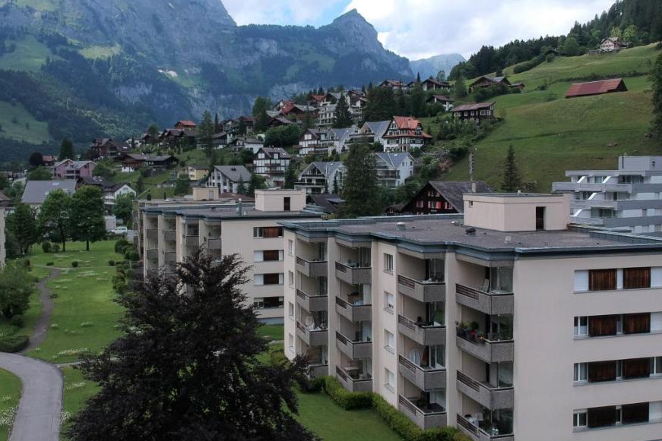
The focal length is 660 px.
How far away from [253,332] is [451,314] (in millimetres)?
14063

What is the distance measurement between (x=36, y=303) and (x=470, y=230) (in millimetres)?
47568

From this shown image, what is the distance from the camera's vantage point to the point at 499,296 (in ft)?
91.7

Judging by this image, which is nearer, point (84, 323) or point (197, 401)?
point (197, 401)

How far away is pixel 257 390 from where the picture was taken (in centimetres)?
1885

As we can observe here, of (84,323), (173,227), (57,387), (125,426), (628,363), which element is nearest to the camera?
(125,426)

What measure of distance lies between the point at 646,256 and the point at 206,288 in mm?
19825

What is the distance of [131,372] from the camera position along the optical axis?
17.9 metres

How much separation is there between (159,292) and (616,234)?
2340 cm

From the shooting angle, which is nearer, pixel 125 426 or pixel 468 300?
pixel 125 426

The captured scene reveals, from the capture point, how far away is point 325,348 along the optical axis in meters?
42.0

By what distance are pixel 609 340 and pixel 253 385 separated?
1737 centimetres

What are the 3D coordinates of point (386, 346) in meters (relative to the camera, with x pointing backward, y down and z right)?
(-35.73, 6.82, 2.98)

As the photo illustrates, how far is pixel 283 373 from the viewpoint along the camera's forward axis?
1968 centimetres

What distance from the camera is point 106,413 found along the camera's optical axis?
58.3 feet

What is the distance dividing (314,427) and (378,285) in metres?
8.35

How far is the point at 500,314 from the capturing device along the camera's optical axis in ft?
93.3

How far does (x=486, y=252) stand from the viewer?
93.0 feet

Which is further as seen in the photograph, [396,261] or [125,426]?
[396,261]

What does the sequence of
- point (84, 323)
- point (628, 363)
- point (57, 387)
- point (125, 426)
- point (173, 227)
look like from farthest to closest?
point (173, 227)
point (84, 323)
point (57, 387)
point (628, 363)
point (125, 426)

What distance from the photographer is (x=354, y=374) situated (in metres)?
38.6

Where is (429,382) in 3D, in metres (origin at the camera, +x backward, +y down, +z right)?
(-30.74, 7.52, 4.54)

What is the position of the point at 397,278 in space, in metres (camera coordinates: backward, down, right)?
(-34.22, 2.99, 3.39)
